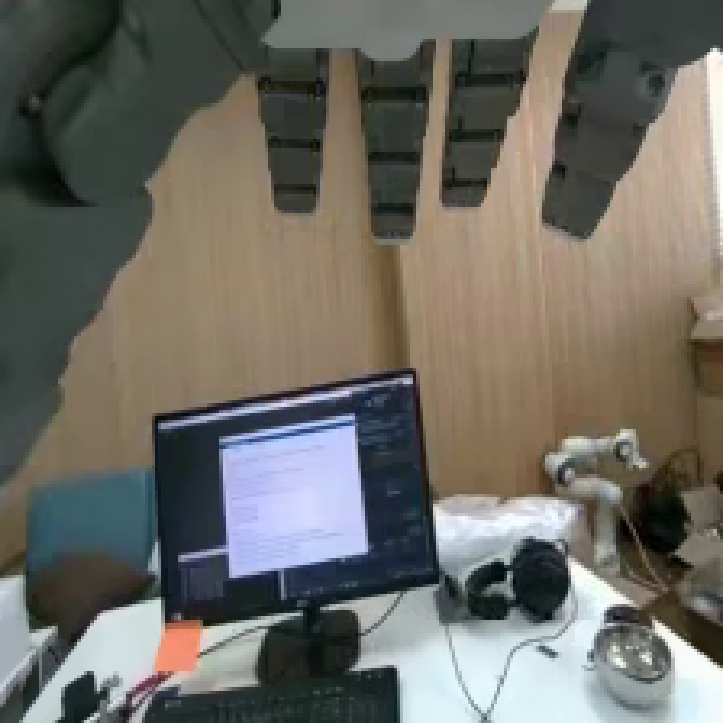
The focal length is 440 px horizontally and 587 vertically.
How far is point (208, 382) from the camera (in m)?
2.505
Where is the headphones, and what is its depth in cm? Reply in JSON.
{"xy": [537, 572], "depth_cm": 87.5}
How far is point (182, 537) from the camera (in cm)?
87.4
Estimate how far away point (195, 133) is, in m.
2.513
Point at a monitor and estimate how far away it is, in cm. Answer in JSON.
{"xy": [308, 501], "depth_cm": 88.5}
